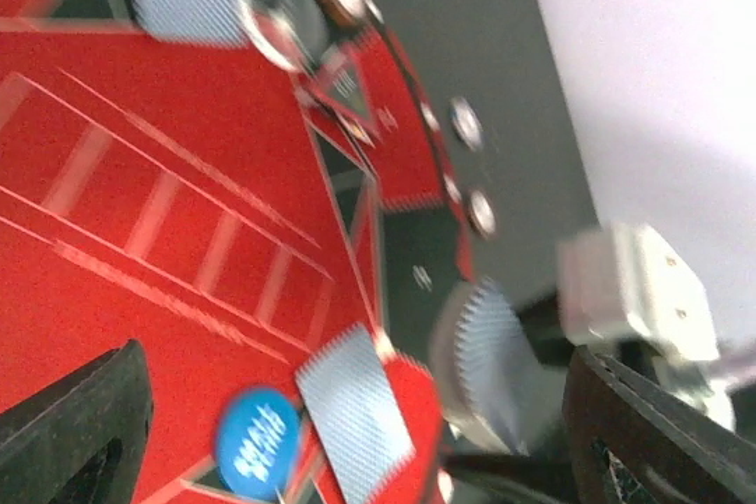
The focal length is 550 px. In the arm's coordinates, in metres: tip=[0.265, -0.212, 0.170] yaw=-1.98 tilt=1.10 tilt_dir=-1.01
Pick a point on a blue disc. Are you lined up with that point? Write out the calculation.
Blue disc: pixel (256, 447)
Going straight down, the gripper lands at: (33, 389)
Gap right in the image ≈ 0.101 m
Gap up in the image ≈ -0.023 m
Image right, in the arm's axes = (cos(yaw), sin(yaw)) = (cos(-1.98), sin(-1.98)) = (-0.398, -0.917)
Image up, in the arm's axes = (-sin(yaw), cos(yaw)) = (0.917, -0.398)
Move = gap right * image right + gap up * image up = 0.101 * (-0.398, -0.917) + (-0.023) * (0.917, -0.398) = (-0.061, -0.083) m
Goal = tip + move = (0.265, -0.212) + (-0.061, -0.083) = (0.204, -0.295) m
Distance to move = sqrt((-0.061)^2 + (-0.083)^2) = 0.103 m
Lined up (within 0.02 m)? 0.103 >= 0.02, so no
